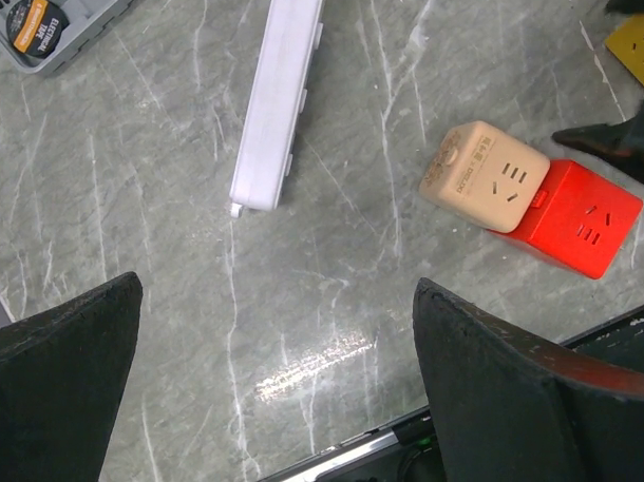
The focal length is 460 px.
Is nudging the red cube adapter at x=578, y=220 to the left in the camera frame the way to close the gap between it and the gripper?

yes

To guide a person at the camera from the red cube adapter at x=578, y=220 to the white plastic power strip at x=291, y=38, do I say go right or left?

left

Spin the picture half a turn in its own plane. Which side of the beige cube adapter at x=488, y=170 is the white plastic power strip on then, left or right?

right

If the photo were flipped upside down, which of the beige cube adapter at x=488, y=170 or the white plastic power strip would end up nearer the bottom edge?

the white plastic power strip

